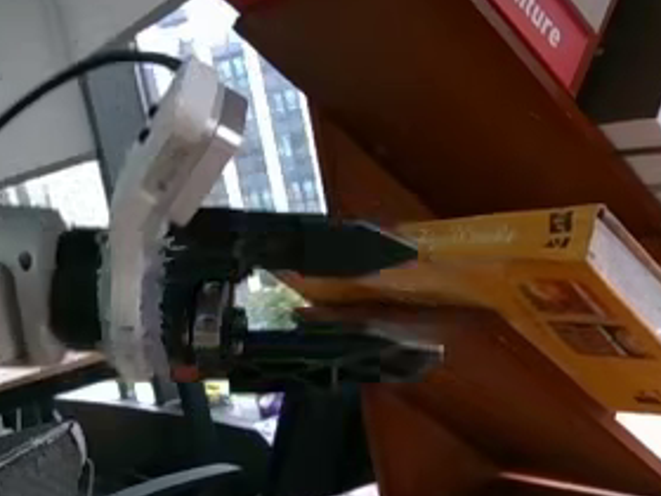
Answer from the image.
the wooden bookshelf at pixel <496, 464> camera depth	65.8 centimeters
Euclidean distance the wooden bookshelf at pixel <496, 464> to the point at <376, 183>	25.4 centimeters
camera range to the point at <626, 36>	43.2 centimeters
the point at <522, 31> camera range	39.3 centimeters
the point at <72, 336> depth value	34.8 centimeters
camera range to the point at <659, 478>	54.2 centimeters
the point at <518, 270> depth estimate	40.0 centimeters
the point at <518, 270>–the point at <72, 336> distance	18.6 centimeters
